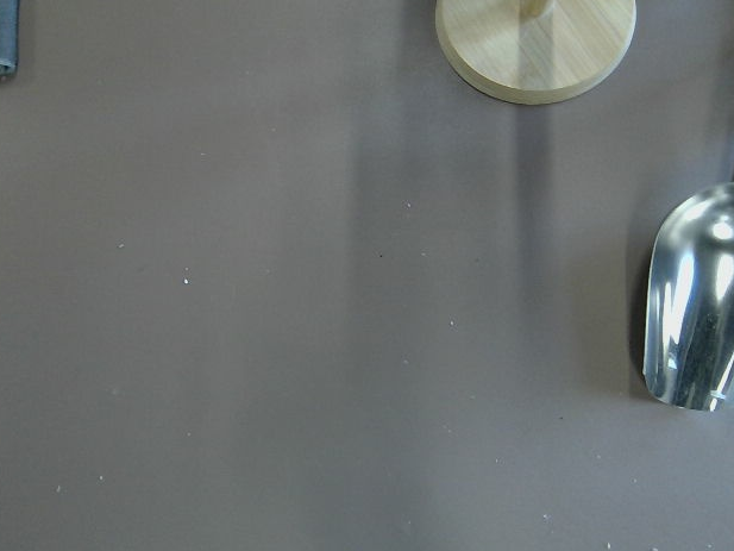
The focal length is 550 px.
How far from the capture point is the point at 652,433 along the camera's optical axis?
14.42 inches

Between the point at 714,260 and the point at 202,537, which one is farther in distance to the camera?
the point at 202,537

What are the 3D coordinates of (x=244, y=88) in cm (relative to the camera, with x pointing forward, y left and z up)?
(44.3, 9.9, 15.1)

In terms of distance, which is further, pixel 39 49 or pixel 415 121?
pixel 39 49

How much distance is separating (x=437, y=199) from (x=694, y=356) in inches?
7.90

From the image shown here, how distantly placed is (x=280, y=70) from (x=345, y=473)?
31.3 centimetres

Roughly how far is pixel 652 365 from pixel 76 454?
407 mm

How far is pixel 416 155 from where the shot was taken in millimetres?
419

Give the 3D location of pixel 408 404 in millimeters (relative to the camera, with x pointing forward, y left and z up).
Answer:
(385, -29, -90)

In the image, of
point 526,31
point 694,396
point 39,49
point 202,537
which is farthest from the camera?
point 39,49

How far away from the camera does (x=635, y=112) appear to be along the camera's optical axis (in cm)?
40.8

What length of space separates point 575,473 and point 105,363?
1.129 ft

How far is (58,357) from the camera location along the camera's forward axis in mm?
417

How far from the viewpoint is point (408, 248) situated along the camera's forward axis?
406 millimetres

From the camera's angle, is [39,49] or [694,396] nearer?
[694,396]

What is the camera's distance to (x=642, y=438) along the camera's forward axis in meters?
0.37

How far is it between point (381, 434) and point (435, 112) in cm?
24.4

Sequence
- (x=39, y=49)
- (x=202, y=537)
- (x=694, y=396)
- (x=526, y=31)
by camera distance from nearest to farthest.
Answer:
(x=694, y=396) → (x=202, y=537) → (x=526, y=31) → (x=39, y=49)

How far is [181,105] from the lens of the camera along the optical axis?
0.45m

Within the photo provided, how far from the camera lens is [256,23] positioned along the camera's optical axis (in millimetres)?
453

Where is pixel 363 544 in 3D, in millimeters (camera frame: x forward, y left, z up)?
(371, 2, -181)

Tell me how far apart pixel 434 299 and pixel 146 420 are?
22.8 cm

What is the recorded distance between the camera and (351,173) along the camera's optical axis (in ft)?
1.38
